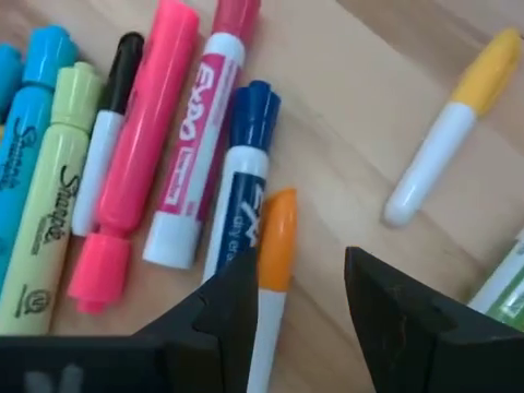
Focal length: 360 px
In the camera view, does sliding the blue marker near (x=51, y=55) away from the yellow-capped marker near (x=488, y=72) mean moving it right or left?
Left

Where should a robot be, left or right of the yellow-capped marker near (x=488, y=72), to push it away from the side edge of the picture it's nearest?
Right

